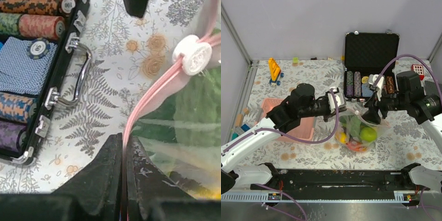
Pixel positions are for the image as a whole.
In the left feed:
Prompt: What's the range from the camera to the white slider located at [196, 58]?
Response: About 0.13 meters.

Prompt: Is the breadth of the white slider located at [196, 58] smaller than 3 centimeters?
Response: Yes.

